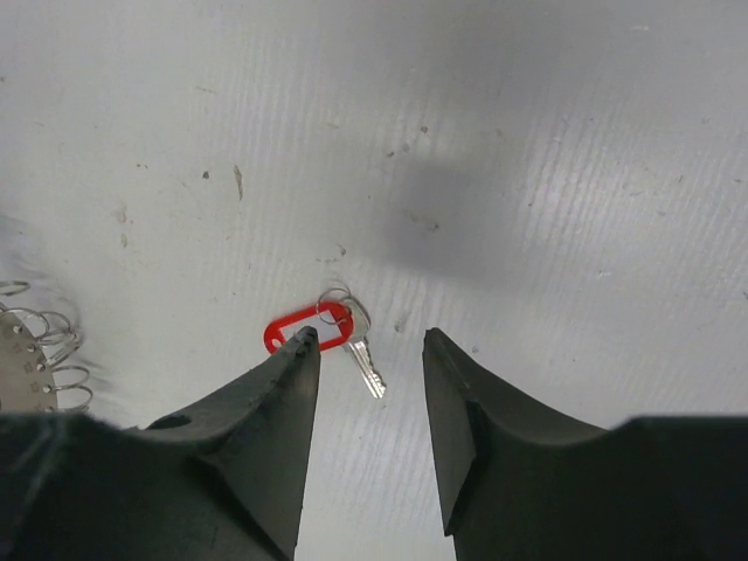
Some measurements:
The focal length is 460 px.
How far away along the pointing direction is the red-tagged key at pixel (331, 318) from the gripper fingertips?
4.3 centimetres
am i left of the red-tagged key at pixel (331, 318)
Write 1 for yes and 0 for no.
0
